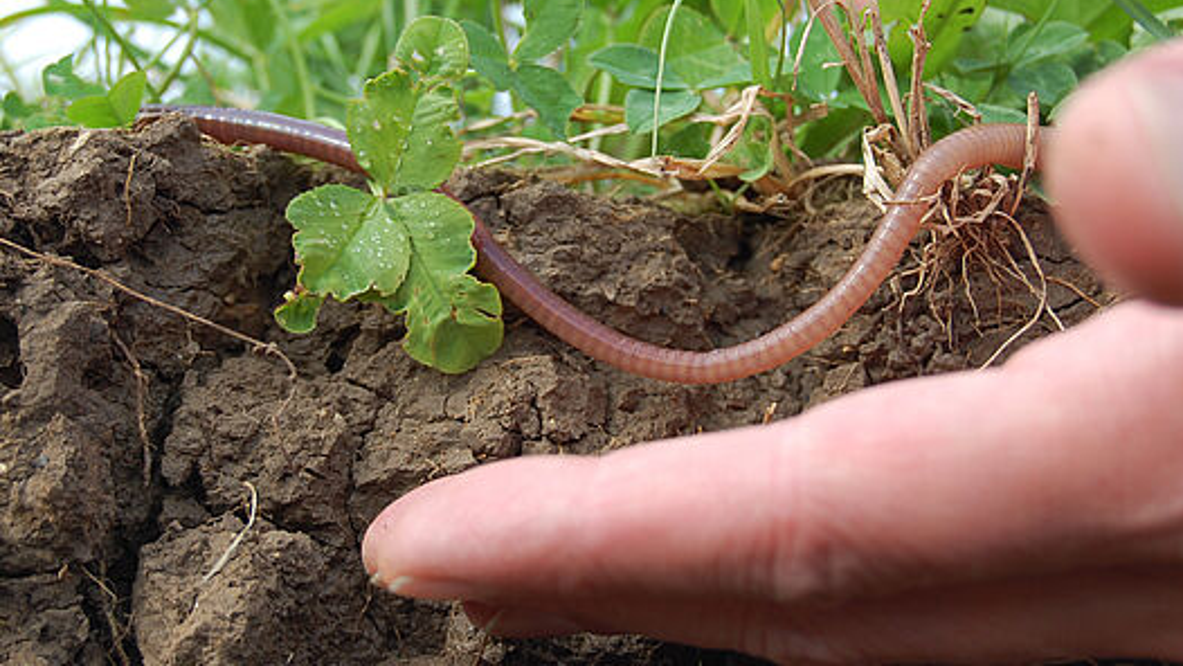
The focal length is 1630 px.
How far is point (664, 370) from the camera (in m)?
0.192
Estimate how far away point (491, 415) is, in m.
0.189
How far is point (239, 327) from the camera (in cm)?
20.0
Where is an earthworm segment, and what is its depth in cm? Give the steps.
Position in the image: (635, 349)
Edge pixels: (149, 113), (1019, 167)
Apparent span = √((1019 - 149)² + (167 - 113)²) = 872 px
True span ≈ 10.2 cm
Distance from the camera = focal length × true span / apparent span = 1630 × 10.2 / 872 = 19.1 cm
